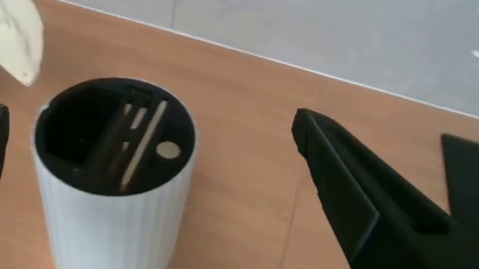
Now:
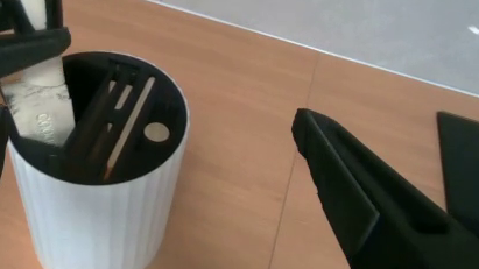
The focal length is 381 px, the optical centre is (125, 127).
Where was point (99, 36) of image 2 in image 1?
[113, 62]
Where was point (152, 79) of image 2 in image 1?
[164, 102]
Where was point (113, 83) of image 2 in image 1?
[129, 106]
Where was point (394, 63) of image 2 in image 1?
[398, 87]
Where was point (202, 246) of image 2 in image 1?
[211, 262]
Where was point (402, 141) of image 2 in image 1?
[407, 163]
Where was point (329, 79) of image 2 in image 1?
[334, 103]
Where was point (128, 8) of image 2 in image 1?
[141, 35]
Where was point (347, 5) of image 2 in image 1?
[350, 32]
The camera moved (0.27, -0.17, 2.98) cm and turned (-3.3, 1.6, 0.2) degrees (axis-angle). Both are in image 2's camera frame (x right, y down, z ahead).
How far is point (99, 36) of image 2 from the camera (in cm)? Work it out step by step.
In image 1: (113, 62)
Lens distortion: small
Corrected for the turn = (113, 62) rotated by (3.3, -1.6, -0.2) degrees = (102, 39)
Disparity in x = 102 - 99 = 3 px, too small to triangulate
Depth ≈ 71.2 cm
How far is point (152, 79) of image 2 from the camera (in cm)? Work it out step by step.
In image 1: (164, 102)
Lens distortion: small
Corrected for the turn = (164, 102) rotated by (3.3, -1.6, -0.2) degrees = (153, 80)
Disparity in x = 153 - 152 = 1 px, too small to triangulate
Depth ≈ 32.8 cm
